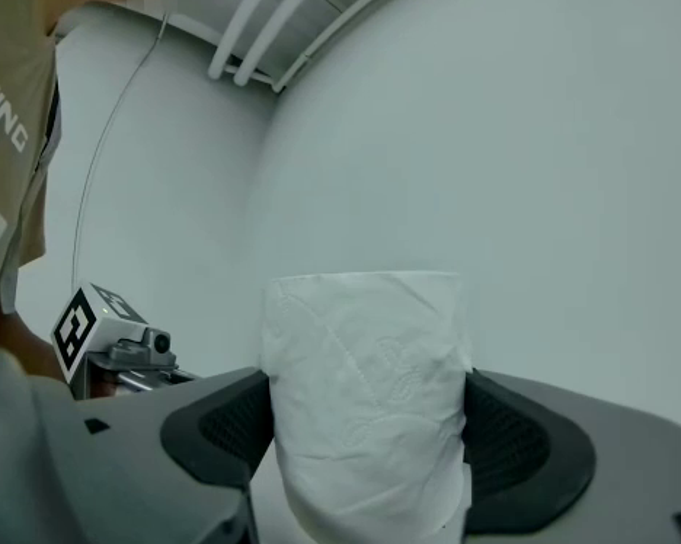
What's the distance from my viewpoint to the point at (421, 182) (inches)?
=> From the viewpoint of this photo, the point at (421, 182) is 12.9 inches away.
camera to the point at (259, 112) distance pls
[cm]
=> Seen from the camera, the point at (259, 112) lies at a depth of 125.0 centimeters.
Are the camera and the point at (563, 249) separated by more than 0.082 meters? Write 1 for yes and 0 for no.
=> 1
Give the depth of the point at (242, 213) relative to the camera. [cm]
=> In camera coordinates, the point at (242, 213) has a depth of 115.3 centimeters.
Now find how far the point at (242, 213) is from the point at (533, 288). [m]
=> In the real scene, the point at (533, 288) and the point at (242, 213) are separated by 1.271 meters, point to point.
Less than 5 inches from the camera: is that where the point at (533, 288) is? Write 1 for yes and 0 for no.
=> 0
